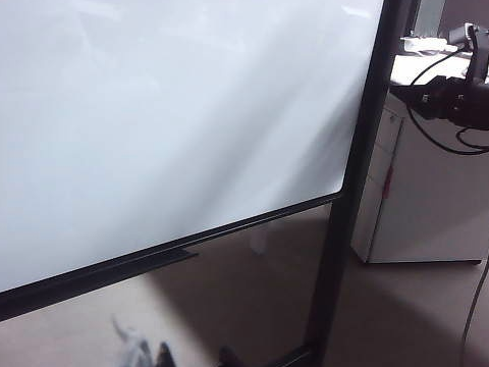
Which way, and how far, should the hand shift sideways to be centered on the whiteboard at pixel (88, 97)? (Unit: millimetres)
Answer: Left: 98 mm.
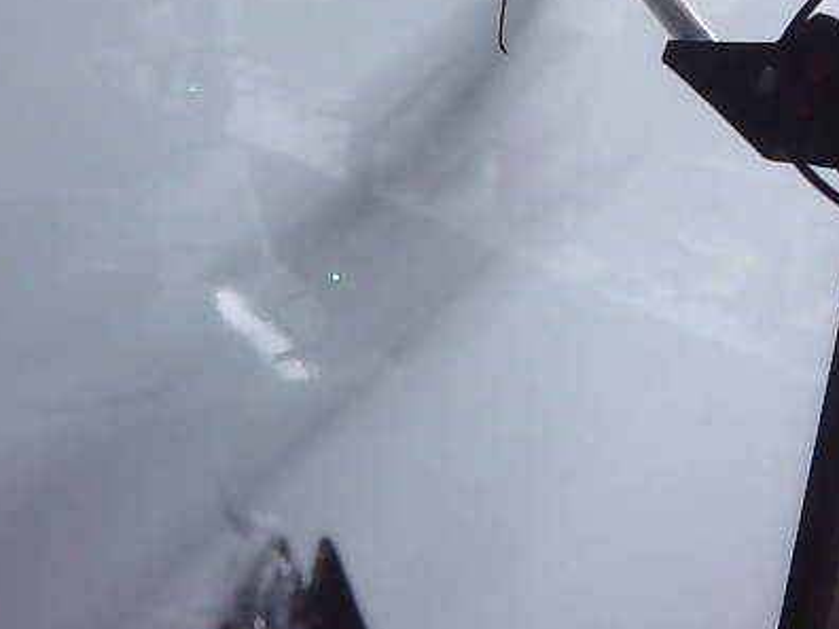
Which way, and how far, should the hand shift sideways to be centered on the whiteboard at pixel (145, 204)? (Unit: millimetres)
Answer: Left: 89 mm.
